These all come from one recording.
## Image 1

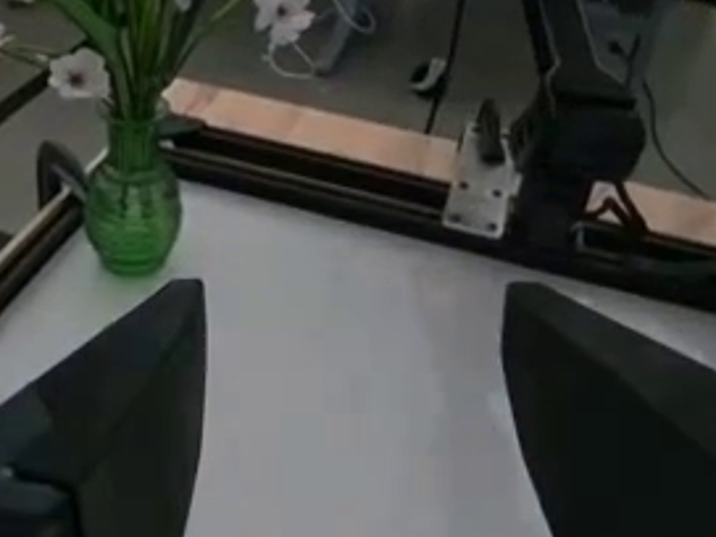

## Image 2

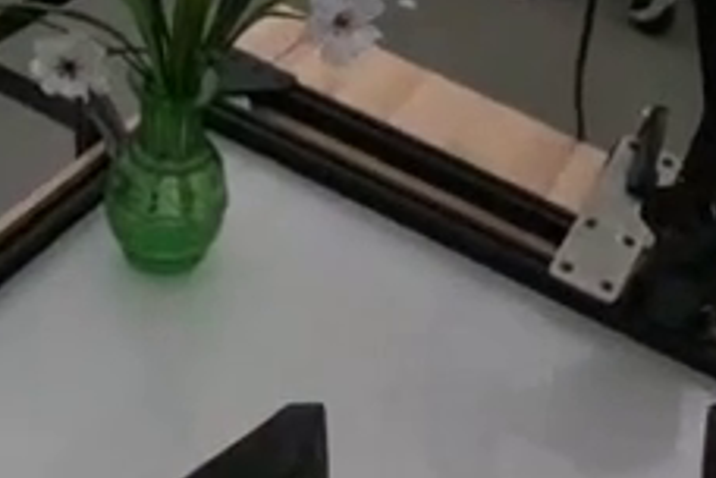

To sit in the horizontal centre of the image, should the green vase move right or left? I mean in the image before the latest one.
right
